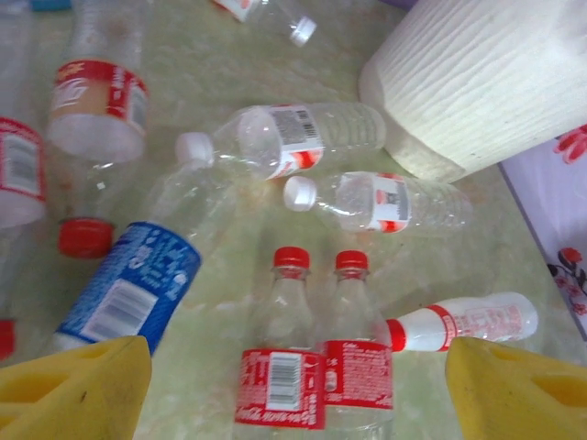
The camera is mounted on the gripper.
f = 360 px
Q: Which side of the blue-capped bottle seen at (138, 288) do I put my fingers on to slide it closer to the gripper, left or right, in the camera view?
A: left
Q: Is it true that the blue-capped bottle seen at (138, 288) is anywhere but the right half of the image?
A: yes
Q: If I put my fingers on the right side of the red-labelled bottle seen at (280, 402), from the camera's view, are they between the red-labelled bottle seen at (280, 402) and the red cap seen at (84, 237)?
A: no
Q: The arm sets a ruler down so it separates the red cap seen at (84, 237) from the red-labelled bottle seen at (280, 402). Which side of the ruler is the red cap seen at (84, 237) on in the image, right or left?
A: left
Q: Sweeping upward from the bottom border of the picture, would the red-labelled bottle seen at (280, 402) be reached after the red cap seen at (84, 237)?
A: no
